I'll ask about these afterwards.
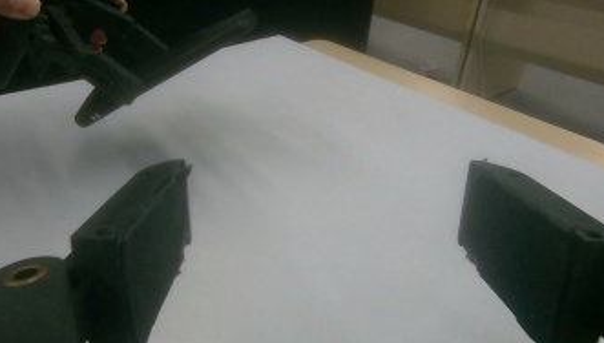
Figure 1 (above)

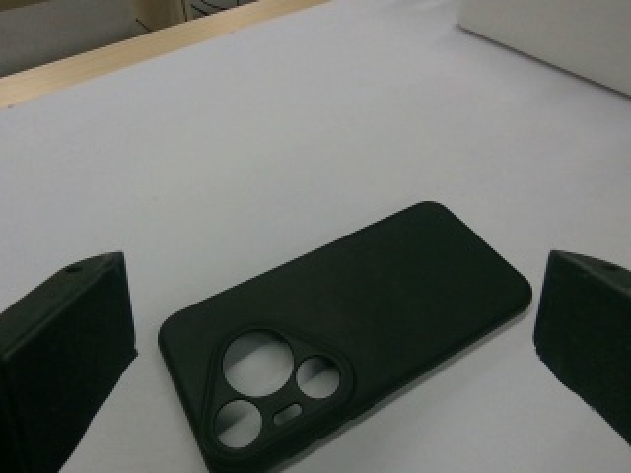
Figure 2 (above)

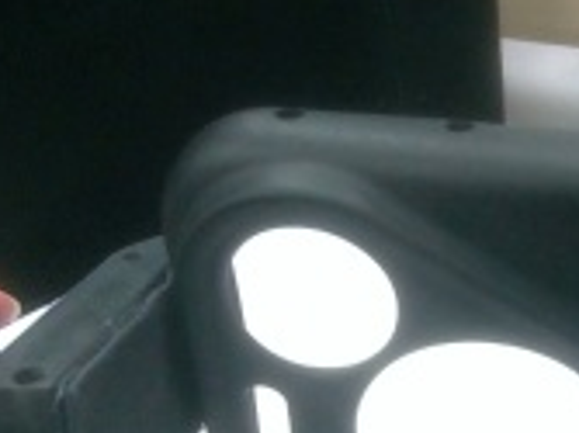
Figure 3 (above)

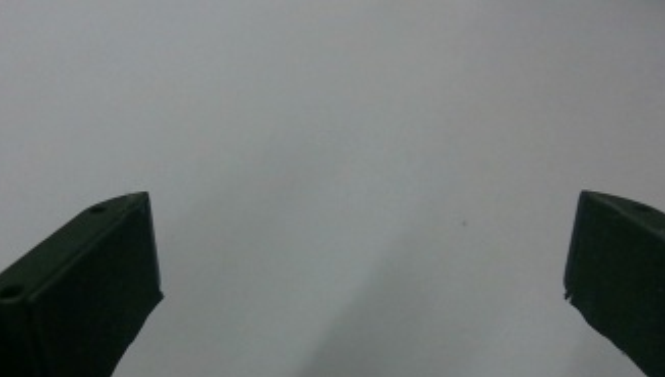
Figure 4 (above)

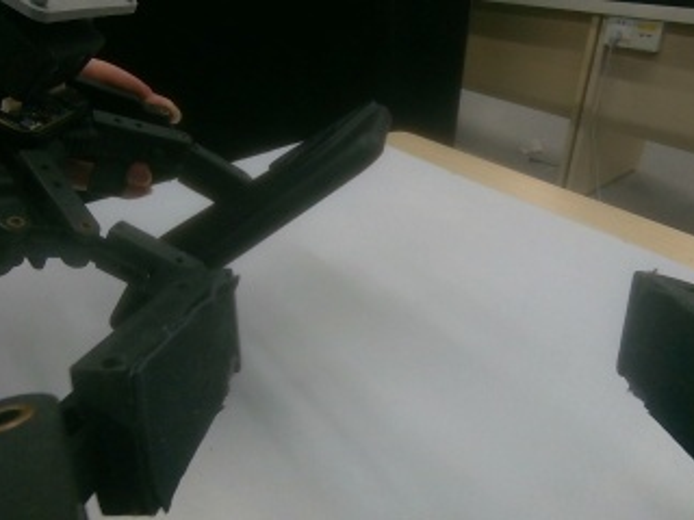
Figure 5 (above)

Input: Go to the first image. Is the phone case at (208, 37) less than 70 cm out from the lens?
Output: Yes
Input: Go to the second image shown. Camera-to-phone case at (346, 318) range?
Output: 19 cm
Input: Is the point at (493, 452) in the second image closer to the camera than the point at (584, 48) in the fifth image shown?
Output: Yes
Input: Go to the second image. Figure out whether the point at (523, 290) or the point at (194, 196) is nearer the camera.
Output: The point at (523, 290)
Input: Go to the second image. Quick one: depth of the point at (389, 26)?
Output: 42 cm
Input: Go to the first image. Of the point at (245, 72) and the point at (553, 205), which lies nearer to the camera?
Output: The point at (553, 205)
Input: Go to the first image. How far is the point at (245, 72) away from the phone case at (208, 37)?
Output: 27 cm
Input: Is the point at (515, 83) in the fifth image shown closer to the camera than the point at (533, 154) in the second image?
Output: No
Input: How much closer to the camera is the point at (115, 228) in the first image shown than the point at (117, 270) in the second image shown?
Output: 2 cm
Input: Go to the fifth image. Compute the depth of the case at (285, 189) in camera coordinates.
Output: 20 cm
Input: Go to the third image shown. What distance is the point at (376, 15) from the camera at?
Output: 150 cm
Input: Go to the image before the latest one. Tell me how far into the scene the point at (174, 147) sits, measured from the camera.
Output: 22 cm
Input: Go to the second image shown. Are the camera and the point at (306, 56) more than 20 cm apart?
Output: Yes
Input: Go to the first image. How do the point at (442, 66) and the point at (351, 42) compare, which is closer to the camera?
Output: The point at (351, 42)
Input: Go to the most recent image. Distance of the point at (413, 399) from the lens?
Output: 27 cm
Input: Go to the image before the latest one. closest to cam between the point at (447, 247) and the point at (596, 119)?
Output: The point at (447, 247)
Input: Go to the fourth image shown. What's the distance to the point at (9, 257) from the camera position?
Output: 18 cm
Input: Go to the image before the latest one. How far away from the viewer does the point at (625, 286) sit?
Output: 8 cm
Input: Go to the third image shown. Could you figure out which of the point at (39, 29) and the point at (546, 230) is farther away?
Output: The point at (39, 29)
